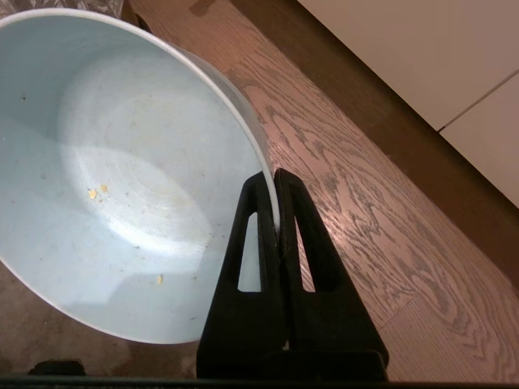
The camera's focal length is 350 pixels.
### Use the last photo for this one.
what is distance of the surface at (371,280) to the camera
27.3 inches

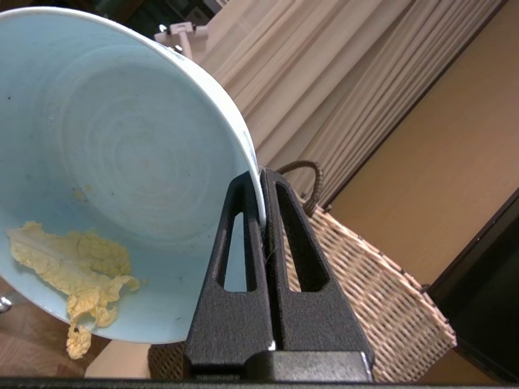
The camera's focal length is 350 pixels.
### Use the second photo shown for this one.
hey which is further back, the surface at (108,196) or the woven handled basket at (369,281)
the woven handled basket at (369,281)

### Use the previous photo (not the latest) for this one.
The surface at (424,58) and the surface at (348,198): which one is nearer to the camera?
the surface at (424,58)

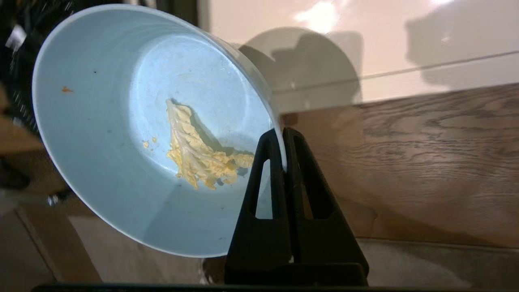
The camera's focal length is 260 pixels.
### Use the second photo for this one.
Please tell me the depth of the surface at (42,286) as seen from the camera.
6.2 inches

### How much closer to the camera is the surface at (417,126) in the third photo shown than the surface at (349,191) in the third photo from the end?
6.4 inches

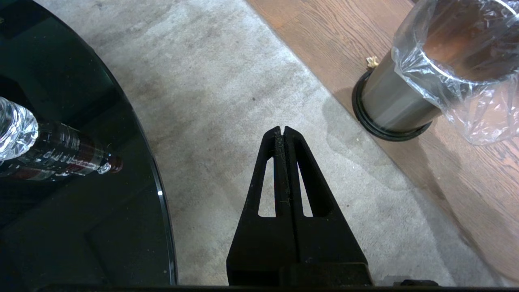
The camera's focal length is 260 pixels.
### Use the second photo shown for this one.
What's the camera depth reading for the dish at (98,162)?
6.8 inches

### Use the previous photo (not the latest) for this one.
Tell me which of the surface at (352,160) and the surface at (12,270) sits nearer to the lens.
the surface at (352,160)

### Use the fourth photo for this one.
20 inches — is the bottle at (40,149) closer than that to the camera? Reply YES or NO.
YES

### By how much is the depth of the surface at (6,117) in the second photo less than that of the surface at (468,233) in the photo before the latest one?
18.5 inches

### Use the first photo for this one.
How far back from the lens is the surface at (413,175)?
29.2 inches

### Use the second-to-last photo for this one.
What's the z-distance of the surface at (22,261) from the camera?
62.8 inches

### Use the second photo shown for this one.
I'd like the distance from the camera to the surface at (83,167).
6.9 inches

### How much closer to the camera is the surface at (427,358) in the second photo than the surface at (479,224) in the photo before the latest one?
4.4 inches

